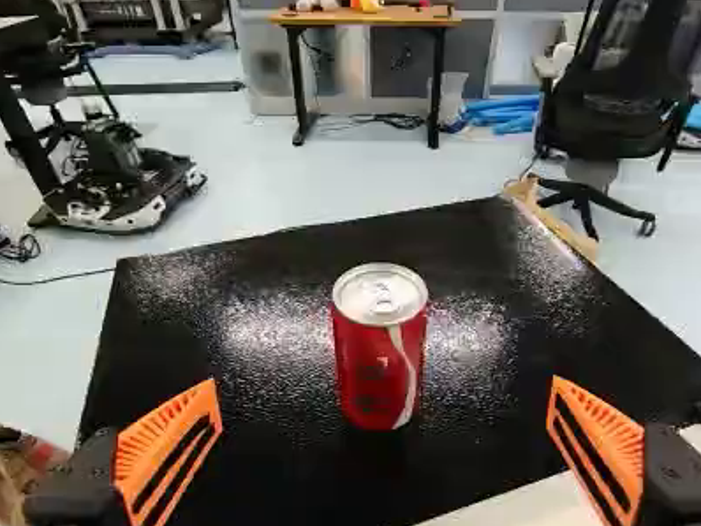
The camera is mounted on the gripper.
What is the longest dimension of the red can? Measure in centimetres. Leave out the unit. 11.1
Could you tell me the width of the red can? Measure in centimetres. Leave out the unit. 5.3
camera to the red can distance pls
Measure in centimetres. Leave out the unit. 23.8
